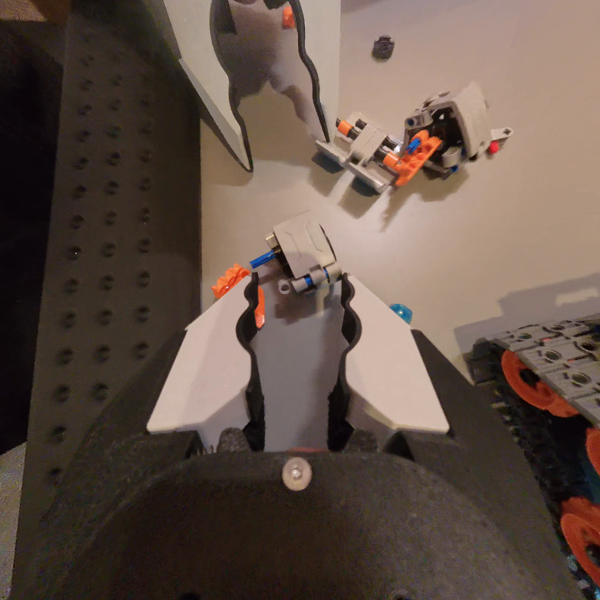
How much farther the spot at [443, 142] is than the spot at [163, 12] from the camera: 36 millimetres.
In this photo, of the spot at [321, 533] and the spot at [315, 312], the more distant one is the spot at [315, 312].
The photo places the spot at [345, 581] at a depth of 38 millimetres.
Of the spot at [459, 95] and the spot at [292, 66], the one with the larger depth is the spot at [292, 66].
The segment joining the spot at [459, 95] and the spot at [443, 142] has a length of 23 millimetres.
